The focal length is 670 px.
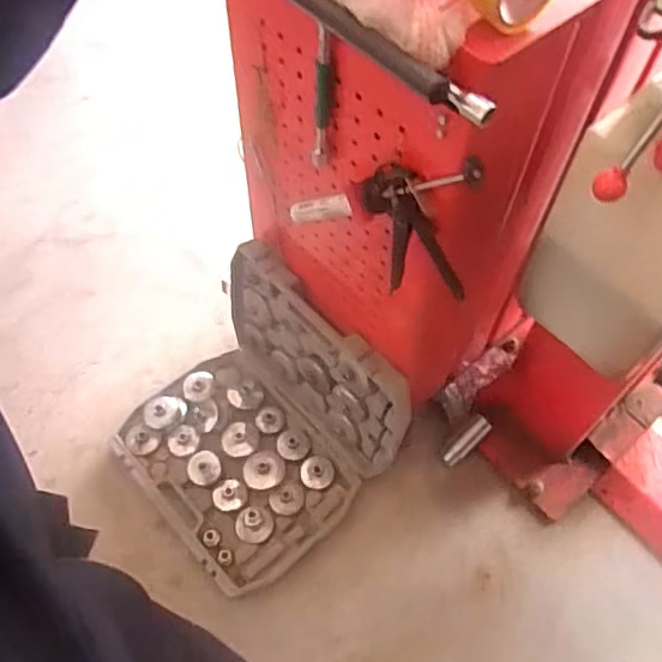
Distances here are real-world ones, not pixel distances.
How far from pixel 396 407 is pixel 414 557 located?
0.375 m

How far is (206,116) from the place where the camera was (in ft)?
6.883

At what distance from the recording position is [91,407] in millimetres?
1555

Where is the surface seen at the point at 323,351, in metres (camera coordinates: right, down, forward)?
(-0.016, 0.042, 1.361)

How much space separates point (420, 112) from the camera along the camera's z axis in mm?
782

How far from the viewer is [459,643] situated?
4.294 ft

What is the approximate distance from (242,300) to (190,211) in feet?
3.101

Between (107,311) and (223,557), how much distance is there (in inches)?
27.14

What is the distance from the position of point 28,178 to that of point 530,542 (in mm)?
1705

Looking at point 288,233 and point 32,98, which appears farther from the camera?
point 32,98

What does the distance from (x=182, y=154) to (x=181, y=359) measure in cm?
97.7

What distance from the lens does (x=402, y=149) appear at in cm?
83.5

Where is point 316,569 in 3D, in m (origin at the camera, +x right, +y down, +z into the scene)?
(-0.031, 0.489, 1.383)

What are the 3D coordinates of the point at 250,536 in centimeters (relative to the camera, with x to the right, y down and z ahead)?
(-16.9, 42.9, 140.6)

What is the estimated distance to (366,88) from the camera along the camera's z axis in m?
0.805

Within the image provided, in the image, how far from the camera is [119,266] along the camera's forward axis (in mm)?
1761

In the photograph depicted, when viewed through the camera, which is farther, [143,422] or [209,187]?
[209,187]

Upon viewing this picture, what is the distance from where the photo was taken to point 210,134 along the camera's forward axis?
7.155ft

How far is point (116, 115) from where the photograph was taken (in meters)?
2.195

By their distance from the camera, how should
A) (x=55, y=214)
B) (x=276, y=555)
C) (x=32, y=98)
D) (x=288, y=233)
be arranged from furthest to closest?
(x=32, y=98) > (x=55, y=214) > (x=276, y=555) > (x=288, y=233)

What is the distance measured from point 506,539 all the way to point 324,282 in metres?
0.682

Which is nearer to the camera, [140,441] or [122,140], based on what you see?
[140,441]

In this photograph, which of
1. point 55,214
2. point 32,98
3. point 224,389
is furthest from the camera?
point 32,98
